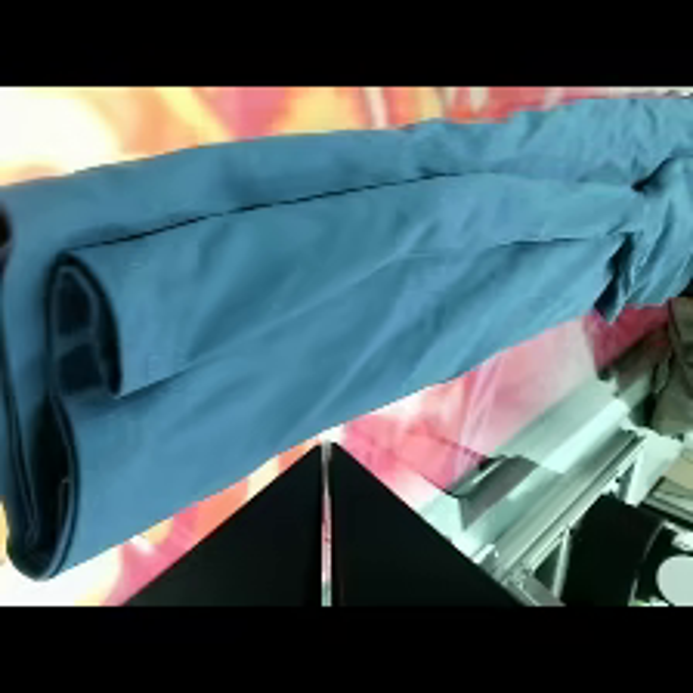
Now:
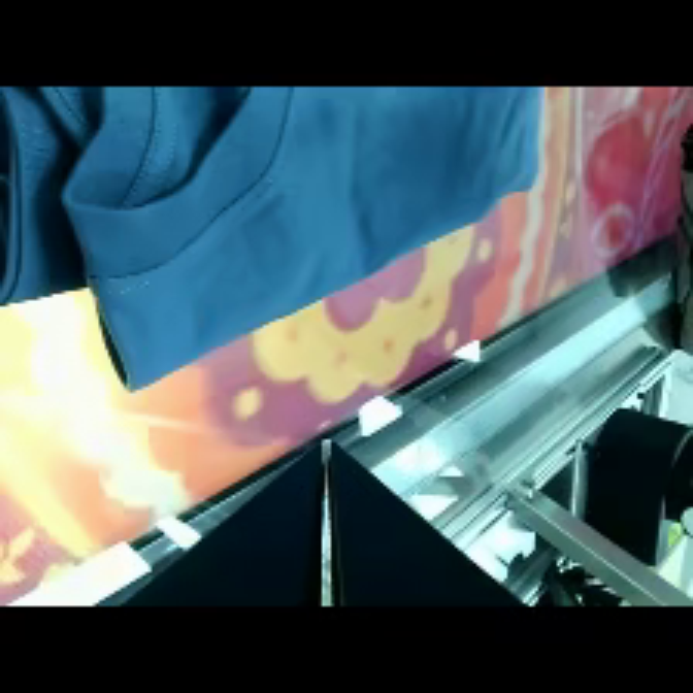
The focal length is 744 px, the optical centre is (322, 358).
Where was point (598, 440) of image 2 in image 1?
[582, 527]
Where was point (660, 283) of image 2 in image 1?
[643, 380]
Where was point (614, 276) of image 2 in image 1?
[607, 381]
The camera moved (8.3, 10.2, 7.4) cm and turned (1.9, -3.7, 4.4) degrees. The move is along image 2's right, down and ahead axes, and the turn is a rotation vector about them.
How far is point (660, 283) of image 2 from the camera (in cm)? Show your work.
In image 1: (643, 380)
Lens distortion: small
With the camera's turn undone = (643, 380) rotated by (-1.9, 3.7, -4.4) degrees = (704, 378)
Parallax in y = 378 - 283 = 95 px
Pixels from centre = 378 - 358 = 20 px
Depth = (focal length * move down - pixels from centre * move ahead) / parallax = (744 * 10.2 - 20 * 7.4) / 95 = (7588.8 - 148) / 95 = 7440.8 / 95 = 78.3 cm
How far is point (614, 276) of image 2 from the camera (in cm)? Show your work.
In image 1: (607, 381)
Lens distortion: small
With the camera's turn undone = (607, 381) rotated by (-1.9, 3.7, -4.4) degrees = (666, 382)
Parallax in y = 382 - 276 = 106 px
Pixels from centre = 382 - 358 = 24 px
Depth = (focal length * move down - pixels from centre * move ahead) / parallax = (744 * 10.2 - 24 * 7.4) / 106 = (7588.8 - 177.6) / 106 = 7411.2 / 106 = 69.9 cm
